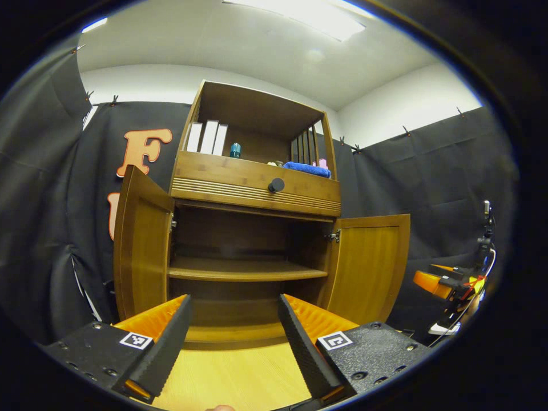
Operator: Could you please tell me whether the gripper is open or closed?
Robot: It is open.
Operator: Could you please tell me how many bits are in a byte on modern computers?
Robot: Eight bits
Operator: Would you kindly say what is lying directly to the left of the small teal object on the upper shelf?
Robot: White upright book-like items
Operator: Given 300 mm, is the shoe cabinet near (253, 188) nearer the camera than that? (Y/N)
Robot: N.
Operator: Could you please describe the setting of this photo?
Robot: It is an indoor space enclosed by black curtains, with a wooden cabinet standing in it.
